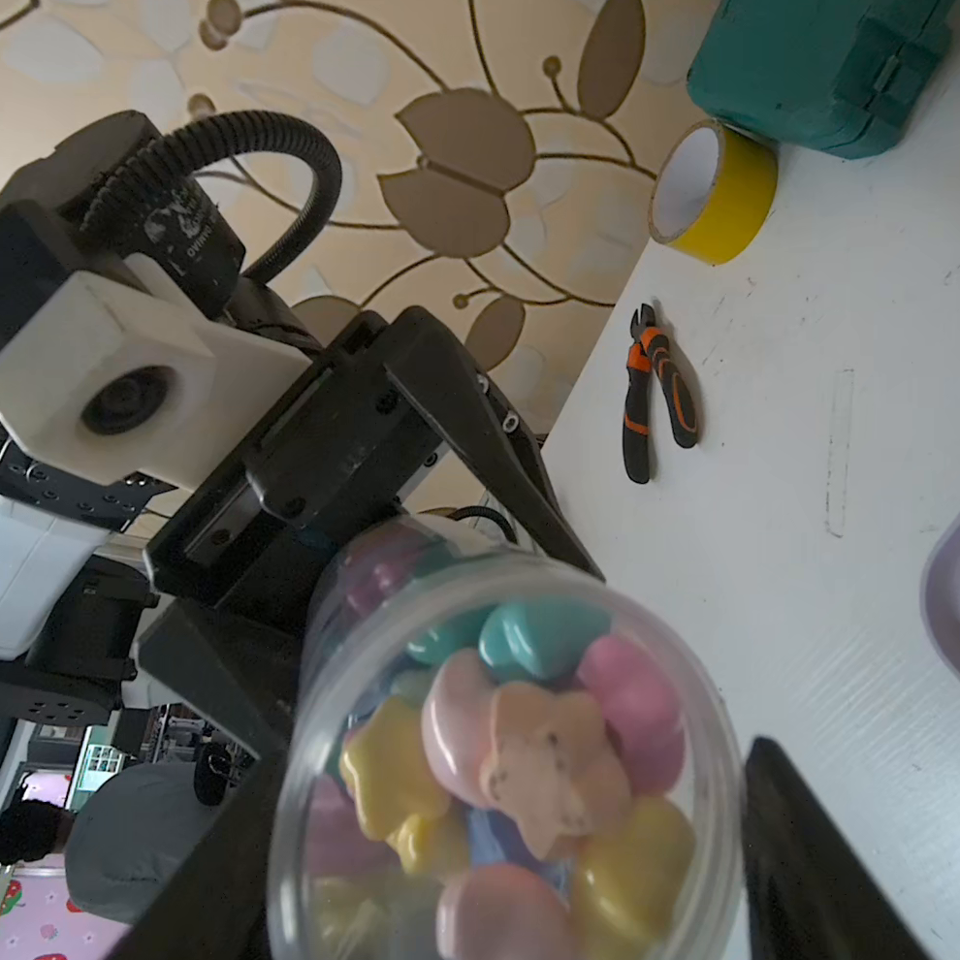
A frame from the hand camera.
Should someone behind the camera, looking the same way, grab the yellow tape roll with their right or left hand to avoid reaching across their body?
Right.
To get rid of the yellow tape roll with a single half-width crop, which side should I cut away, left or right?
Right.
